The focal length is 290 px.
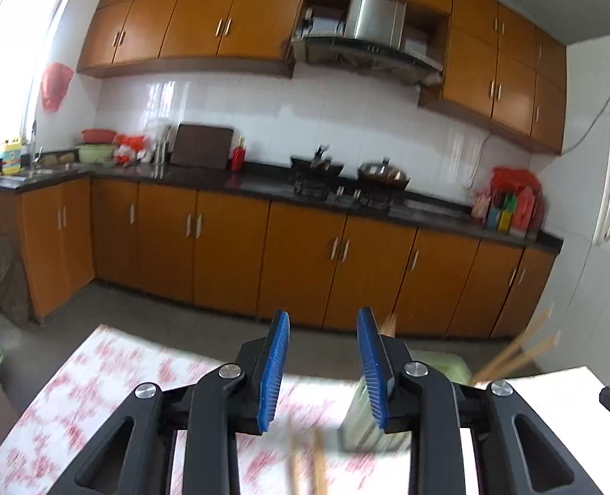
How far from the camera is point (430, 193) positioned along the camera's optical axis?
1.86 meters

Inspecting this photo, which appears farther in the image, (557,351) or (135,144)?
(135,144)

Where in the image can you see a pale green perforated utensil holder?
(436, 365)

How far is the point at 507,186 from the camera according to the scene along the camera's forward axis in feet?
5.38

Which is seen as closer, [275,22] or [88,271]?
[275,22]

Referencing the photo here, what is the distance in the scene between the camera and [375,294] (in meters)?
1.50

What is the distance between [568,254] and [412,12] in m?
1.90

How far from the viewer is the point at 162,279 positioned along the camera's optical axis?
150.0cm

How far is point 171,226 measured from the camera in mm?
1391

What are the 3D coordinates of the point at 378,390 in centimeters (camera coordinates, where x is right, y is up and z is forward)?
(2.0, -4.1, 7.2)

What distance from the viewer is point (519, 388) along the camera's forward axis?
0.43m

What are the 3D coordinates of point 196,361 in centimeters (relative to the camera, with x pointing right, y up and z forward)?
(-18.2, -18.7, 42.2)

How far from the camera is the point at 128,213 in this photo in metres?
1.38

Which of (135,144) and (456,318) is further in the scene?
(135,144)

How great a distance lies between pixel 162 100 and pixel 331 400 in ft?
7.06

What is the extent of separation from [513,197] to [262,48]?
1.90 metres

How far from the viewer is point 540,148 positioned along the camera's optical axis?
1454 mm

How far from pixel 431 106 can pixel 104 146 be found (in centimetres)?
224.0
